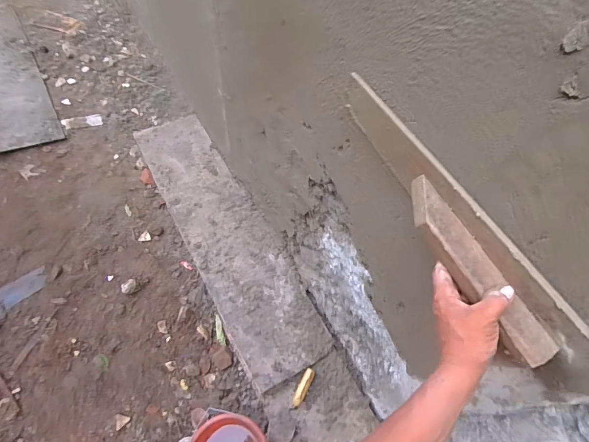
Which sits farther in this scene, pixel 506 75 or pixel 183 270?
pixel 183 270

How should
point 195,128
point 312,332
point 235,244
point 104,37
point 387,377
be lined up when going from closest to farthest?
1. point 387,377
2. point 312,332
3. point 235,244
4. point 195,128
5. point 104,37

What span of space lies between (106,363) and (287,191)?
882mm

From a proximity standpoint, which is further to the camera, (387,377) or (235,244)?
(235,244)

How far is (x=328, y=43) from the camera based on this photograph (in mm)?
619

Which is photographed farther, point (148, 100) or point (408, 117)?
point (148, 100)

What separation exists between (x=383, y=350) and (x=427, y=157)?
0.686 m

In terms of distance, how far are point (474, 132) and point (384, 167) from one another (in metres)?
0.190

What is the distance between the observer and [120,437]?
1178 millimetres

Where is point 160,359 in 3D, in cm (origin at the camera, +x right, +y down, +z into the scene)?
(-47.6, 49.2, 130.5)

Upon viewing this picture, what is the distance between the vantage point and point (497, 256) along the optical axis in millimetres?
461

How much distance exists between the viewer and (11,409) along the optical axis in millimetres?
1214

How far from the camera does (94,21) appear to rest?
2.107 meters

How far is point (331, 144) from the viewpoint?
75.0cm

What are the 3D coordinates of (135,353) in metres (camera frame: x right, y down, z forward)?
(-0.569, 0.476, 1.313)

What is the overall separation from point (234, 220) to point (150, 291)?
42.2 cm

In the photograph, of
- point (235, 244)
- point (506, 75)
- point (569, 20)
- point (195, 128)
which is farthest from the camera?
point (195, 128)

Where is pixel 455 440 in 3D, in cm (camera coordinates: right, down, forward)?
(37.0, 50.7, 84.4)

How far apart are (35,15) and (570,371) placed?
2.895m

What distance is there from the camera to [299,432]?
3.959ft

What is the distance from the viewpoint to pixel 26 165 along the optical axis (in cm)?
159.7

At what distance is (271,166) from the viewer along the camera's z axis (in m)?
1.142

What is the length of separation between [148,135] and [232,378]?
112.9 centimetres
